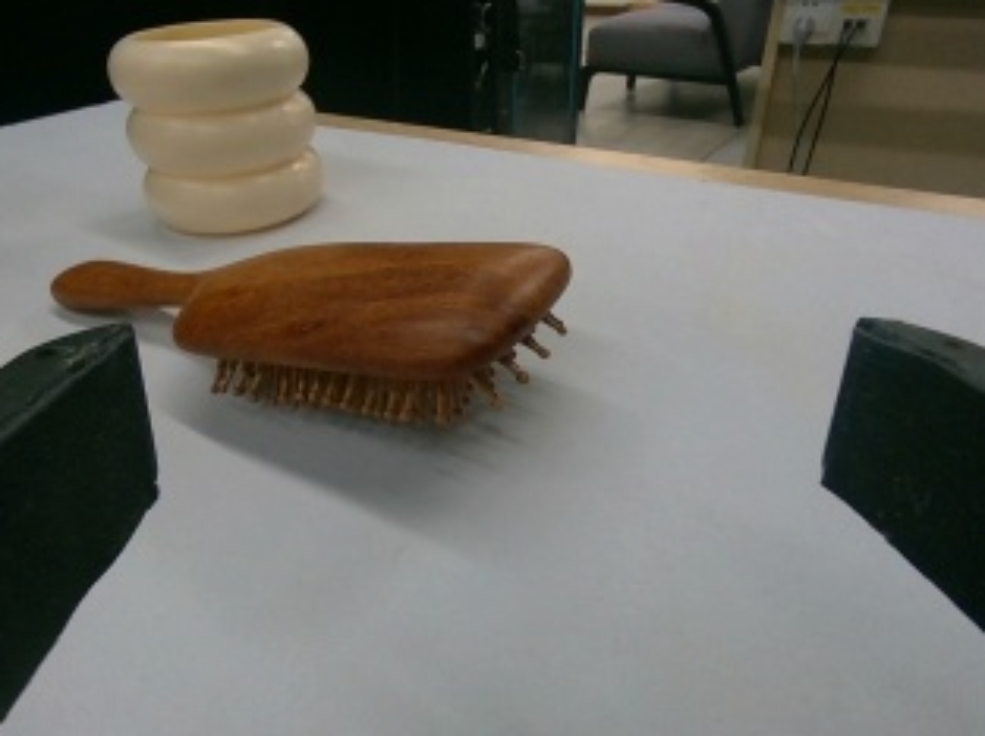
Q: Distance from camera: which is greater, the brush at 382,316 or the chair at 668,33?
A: chair
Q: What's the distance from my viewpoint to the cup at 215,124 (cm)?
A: 34.4
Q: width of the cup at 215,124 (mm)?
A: 97
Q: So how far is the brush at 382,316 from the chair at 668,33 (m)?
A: 3.380
